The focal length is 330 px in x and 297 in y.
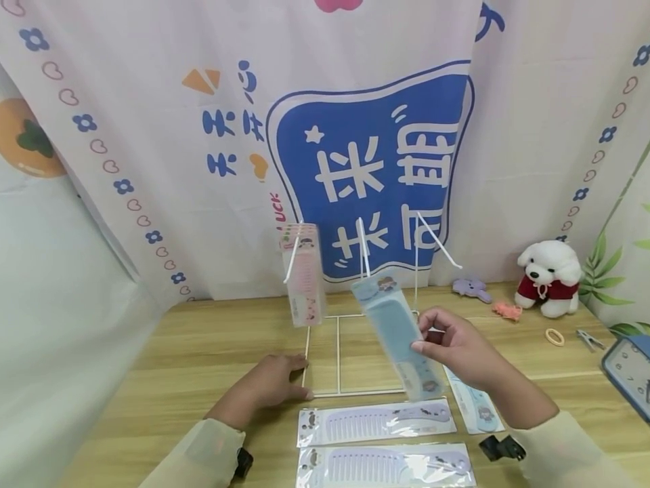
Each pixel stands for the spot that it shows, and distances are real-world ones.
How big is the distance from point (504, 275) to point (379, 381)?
0.453 m

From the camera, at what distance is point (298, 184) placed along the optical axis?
2.003 feet

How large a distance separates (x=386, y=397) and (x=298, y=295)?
261 millimetres

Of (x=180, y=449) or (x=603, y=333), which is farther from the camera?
(x=603, y=333)

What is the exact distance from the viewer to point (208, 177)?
2.094 ft

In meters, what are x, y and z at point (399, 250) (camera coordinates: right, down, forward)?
(0.176, 0.016, 0.759)

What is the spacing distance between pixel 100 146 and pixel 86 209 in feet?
0.444

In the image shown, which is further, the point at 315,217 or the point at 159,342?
the point at 159,342

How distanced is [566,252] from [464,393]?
0.369 metres

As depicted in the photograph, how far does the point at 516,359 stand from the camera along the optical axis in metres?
0.619

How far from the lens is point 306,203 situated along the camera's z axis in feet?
2.093

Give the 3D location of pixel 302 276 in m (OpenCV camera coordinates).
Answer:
(-0.043, 0.068, 0.626)

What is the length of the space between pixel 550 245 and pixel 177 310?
876 millimetres

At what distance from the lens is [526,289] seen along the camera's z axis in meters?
0.724

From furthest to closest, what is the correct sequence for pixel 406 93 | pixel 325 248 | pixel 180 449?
pixel 325 248, pixel 406 93, pixel 180 449

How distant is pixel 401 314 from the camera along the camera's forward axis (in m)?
0.433

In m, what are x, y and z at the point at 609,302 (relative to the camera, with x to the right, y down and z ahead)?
(0.609, 0.139, 0.647)

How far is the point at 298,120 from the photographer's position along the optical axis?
0.533 metres

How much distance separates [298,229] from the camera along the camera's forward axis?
0.582m

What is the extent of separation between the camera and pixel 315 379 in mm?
623

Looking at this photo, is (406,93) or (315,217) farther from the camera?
(315,217)

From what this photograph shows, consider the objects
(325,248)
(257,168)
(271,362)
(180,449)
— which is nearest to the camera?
(180,449)

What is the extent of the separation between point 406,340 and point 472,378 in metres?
0.097
